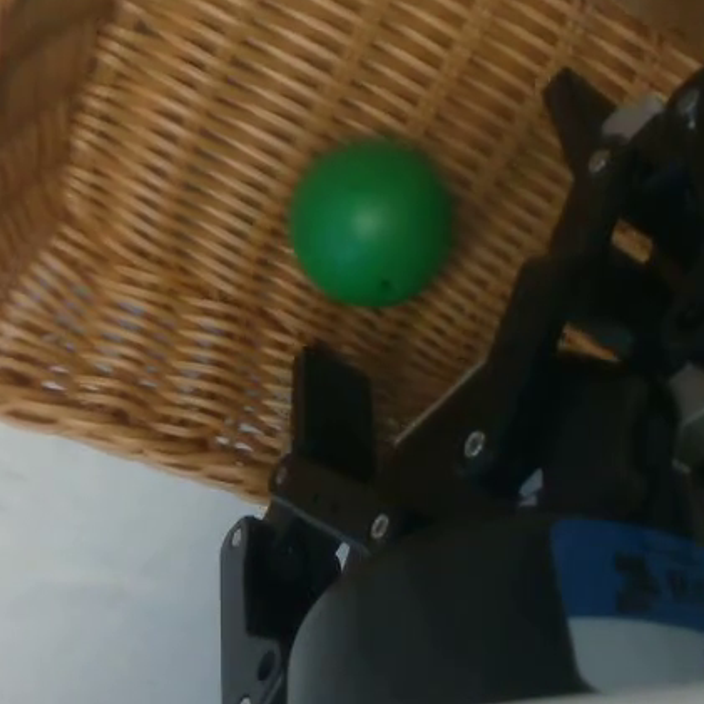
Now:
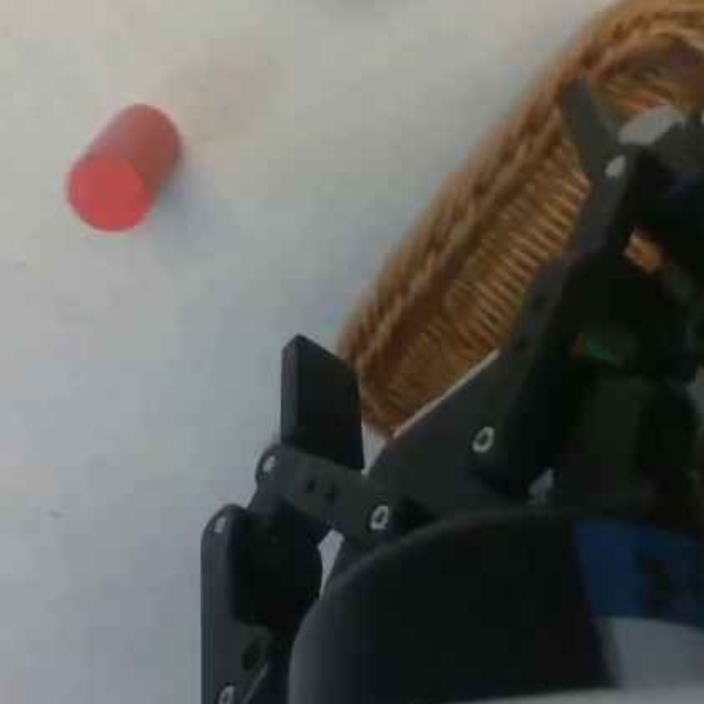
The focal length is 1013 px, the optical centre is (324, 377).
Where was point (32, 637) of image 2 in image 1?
out of view
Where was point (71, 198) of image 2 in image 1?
out of view
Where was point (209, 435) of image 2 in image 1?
out of view
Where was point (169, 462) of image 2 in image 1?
out of view
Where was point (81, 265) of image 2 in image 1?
out of view
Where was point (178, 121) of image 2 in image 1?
out of view
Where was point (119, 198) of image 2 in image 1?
out of view
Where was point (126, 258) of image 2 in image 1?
out of view
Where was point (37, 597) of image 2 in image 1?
out of view
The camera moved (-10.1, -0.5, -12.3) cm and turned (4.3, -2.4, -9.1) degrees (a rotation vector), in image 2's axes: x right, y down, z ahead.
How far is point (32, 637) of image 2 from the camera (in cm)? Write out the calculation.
In image 1: out of view, so can't triangulate
Depth by eye: about 55.6 cm
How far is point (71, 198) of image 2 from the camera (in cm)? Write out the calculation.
In image 1: out of view, so can't triangulate
Depth by eye: about 35.7 cm
